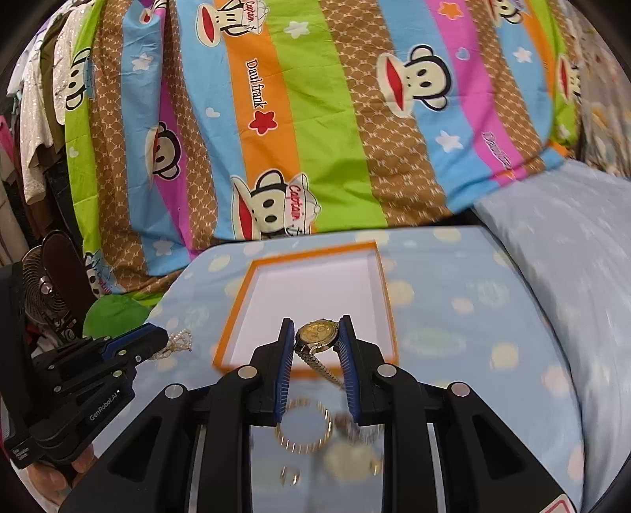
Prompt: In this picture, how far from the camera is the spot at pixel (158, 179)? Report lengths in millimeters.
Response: 585 mm.

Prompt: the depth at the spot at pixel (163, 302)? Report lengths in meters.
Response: 0.43 m.

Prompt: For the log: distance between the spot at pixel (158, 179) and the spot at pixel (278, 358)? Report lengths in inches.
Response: 29 in.

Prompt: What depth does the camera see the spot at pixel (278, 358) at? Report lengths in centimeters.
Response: 8 cm.

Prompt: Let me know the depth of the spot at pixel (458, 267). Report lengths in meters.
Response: 0.32 m.

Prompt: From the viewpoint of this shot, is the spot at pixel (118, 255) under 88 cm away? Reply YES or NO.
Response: YES.

